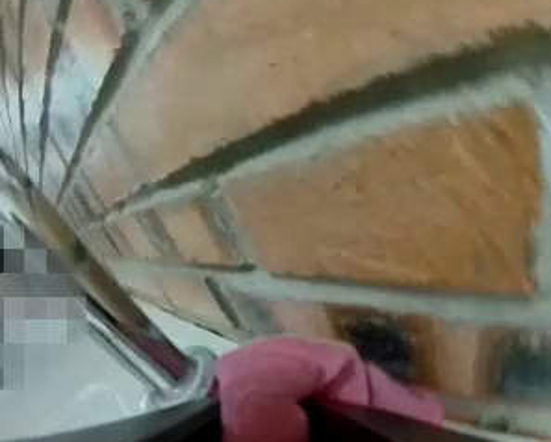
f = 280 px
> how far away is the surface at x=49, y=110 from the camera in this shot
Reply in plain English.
The surface at x=49, y=110 sits about 21.7 cm away.
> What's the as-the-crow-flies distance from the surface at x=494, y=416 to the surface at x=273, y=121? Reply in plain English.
I'd say 15.1 cm.
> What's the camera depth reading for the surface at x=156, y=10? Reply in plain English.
About 8.8 cm.
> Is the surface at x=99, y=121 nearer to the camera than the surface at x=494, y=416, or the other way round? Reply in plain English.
Pretty sure it's the surface at x=494, y=416.
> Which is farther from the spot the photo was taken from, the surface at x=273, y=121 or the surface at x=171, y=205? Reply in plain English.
The surface at x=171, y=205 lies farther out.
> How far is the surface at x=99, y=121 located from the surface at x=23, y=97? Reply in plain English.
Just about 22.3 cm.
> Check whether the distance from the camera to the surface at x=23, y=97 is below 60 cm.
yes
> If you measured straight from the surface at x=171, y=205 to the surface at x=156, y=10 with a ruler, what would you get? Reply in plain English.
approx 10.4 cm
